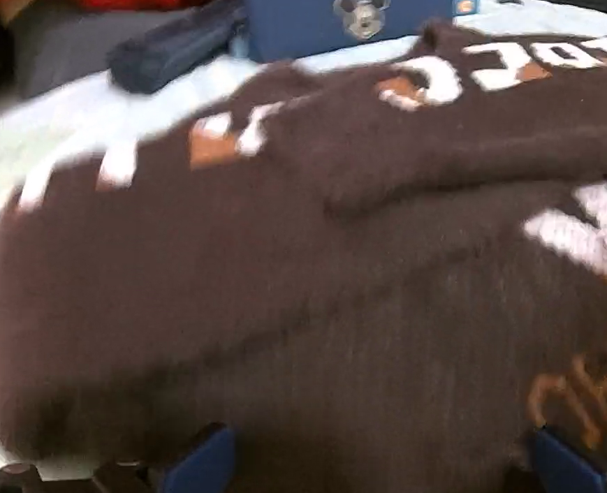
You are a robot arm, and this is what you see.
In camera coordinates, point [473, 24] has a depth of 44.5 centimetres.
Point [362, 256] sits 18.4 centimetres from the camera.
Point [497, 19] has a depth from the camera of 45.2 centimetres.
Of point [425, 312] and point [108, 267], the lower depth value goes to point [425, 312].
